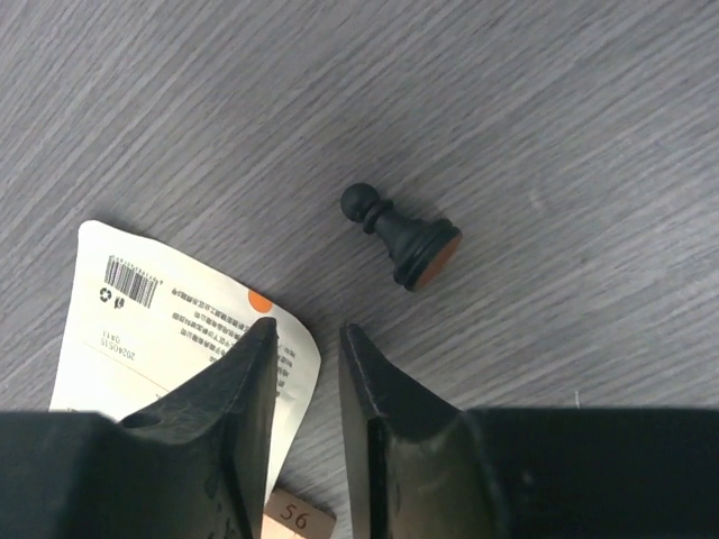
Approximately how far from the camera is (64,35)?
0.15 meters

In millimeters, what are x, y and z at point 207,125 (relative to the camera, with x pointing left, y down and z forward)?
(48, -45, 148)

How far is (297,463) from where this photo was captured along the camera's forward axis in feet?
0.55

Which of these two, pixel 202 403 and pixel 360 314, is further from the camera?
pixel 360 314

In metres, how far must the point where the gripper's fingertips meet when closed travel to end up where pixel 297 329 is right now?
0.006

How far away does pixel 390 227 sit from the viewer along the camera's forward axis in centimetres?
12.9

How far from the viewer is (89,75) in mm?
154

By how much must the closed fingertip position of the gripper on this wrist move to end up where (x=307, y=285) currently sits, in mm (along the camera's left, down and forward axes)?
(0, -15, 3)

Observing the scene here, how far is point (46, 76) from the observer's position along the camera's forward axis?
0.16 m

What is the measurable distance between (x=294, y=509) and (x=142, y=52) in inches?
6.26

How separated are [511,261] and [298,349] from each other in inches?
2.74

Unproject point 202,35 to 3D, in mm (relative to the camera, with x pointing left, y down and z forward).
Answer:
(47, -70, 142)

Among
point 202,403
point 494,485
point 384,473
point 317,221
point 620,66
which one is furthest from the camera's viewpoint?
point 317,221

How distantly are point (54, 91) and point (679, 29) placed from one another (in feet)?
0.60

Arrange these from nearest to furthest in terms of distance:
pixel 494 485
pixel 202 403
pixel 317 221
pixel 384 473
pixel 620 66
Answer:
1. pixel 494 485
2. pixel 384 473
3. pixel 202 403
4. pixel 620 66
5. pixel 317 221

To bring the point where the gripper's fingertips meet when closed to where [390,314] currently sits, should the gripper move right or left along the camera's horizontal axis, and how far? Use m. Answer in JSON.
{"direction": "right", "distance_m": 0.026}

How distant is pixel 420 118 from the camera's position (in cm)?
13.3

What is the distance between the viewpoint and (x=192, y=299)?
0.16m

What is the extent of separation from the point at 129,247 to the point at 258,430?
0.09 metres

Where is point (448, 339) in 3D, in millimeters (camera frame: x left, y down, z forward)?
(-26, 20, 144)

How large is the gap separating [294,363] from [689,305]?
4.28 inches

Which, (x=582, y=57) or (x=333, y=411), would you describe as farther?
(x=333, y=411)

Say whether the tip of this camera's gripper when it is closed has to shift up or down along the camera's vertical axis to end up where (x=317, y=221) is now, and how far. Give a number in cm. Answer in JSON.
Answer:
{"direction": "up", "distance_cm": 3.4}

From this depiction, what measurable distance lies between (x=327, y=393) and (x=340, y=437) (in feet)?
0.05

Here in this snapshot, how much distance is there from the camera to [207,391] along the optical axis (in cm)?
8.8

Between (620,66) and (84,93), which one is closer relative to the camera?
(620,66)

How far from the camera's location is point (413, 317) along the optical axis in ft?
0.48
